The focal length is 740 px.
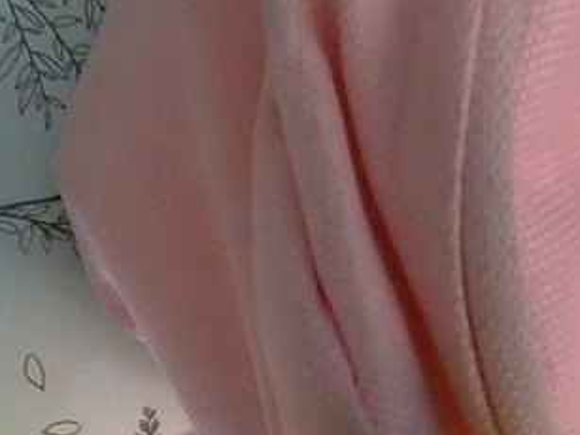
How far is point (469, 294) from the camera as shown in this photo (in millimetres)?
71

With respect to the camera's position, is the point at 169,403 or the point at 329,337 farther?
the point at 169,403

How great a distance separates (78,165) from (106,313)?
0.105 feet

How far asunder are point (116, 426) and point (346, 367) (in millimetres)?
86

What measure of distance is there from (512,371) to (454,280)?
1.1 centimetres

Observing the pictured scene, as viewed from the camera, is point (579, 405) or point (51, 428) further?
point (51, 428)

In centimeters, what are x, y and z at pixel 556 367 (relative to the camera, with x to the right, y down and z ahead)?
(2.8, 1.5, 7.3)

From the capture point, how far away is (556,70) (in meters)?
0.074

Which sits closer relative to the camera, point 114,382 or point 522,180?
point 522,180

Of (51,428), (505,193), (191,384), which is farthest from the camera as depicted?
(51,428)

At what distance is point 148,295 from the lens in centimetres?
11.9

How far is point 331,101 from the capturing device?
76 mm

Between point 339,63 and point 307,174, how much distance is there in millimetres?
12

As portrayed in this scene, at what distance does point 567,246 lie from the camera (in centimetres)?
7.6

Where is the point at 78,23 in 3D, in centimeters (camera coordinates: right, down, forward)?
(-3.9, -3.5, 14.7)

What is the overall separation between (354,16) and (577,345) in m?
0.041

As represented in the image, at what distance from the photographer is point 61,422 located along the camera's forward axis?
0.142 m

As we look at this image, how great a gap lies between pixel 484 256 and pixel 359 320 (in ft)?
0.047

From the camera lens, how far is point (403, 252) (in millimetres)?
74

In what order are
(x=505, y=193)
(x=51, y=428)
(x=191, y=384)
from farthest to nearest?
(x=51, y=428)
(x=191, y=384)
(x=505, y=193)

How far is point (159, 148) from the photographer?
0.376 feet

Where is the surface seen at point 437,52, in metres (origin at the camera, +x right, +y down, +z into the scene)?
(0.014, -0.015, 0.070)

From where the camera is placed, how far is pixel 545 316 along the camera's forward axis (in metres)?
0.072
